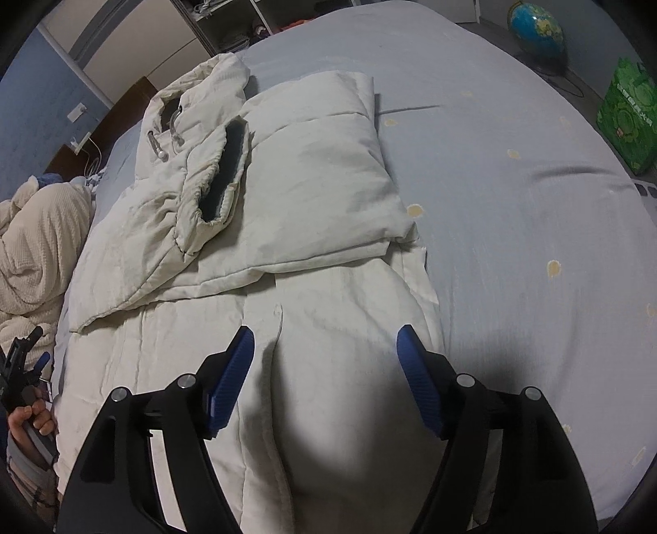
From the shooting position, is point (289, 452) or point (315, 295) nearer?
point (289, 452)

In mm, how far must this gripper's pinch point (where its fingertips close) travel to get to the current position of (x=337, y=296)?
22

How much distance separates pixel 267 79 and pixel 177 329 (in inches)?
19.33

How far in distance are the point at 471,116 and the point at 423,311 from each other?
21.3 centimetres

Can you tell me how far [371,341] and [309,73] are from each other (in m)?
0.445

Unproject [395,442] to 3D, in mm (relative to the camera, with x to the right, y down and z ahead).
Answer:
(29, 75, 87)

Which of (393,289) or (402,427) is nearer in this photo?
(402,427)

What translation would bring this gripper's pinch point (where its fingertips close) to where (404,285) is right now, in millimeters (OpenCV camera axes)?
(41, -27, 4)

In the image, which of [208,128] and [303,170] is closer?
[303,170]

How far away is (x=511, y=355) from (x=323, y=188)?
0.151 metres

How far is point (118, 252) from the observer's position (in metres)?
0.165

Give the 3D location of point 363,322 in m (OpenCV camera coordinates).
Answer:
(0.017, 0.026, 0.120)

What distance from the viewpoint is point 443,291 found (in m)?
0.146

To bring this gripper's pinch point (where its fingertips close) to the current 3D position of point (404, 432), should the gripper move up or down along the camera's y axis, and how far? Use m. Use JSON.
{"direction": "down", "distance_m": 0.035}

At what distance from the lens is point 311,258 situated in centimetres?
14.2

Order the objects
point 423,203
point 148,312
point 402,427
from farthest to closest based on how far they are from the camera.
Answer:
point 148,312
point 423,203
point 402,427

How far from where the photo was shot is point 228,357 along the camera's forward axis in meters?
0.089

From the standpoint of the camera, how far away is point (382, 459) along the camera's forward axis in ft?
0.274

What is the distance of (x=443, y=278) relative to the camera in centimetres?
14.9

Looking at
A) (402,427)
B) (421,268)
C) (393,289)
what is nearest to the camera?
(402,427)

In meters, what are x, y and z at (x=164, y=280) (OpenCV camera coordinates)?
(-0.131, 0.011, 0.173)

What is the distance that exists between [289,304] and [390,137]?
0.600 feet

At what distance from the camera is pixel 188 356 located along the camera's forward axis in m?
0.156

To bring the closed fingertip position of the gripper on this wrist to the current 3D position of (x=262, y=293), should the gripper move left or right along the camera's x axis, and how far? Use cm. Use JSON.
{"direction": "left", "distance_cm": 4.3}

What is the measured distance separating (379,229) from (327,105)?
114 mm

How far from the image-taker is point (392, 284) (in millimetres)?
131

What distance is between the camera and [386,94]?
0.823 feet
